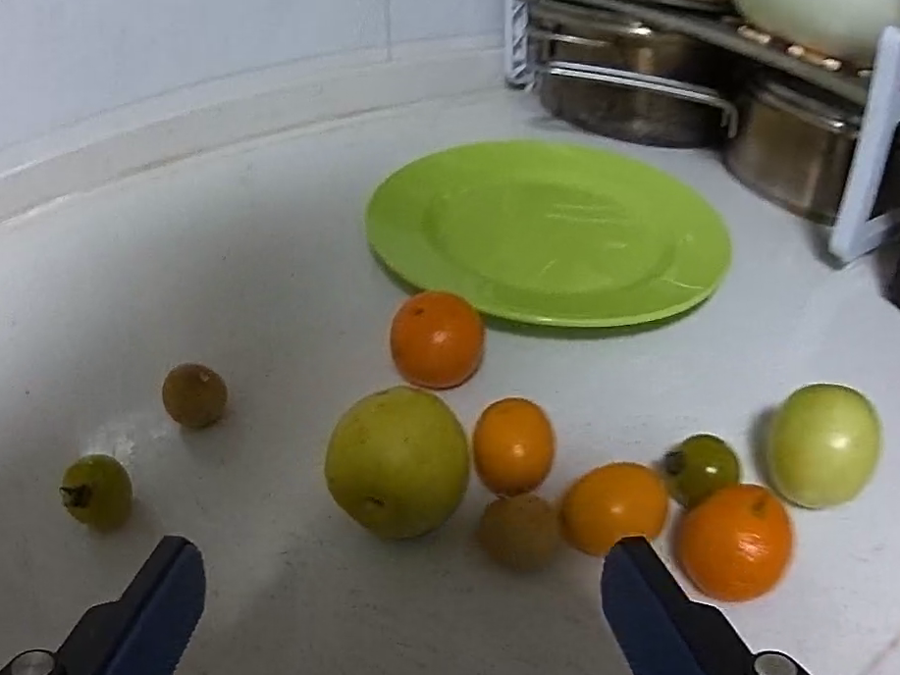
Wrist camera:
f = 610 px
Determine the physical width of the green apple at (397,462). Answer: 4.9 cm
